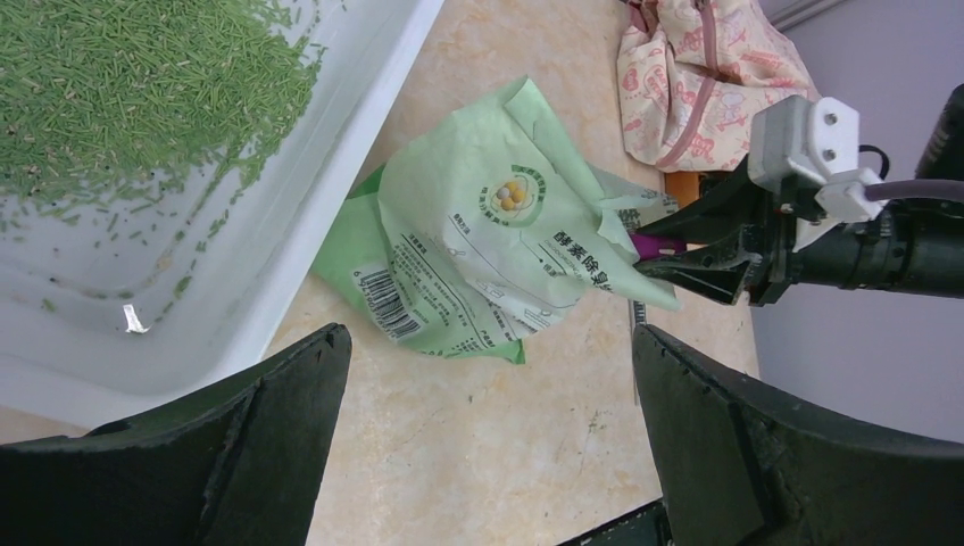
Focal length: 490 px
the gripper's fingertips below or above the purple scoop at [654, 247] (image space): Below.
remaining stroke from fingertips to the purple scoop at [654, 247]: 18.0 cm.
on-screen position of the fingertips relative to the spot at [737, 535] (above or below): Above.
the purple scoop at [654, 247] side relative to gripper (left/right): Right.
